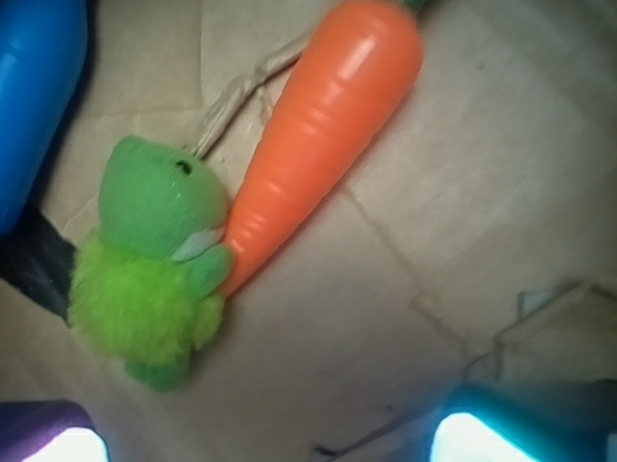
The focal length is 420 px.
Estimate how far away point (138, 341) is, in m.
0.11
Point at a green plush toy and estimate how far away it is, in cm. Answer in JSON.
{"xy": [150, 270], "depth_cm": 11.0}
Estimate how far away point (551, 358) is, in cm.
11.4
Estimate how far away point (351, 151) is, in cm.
11.2
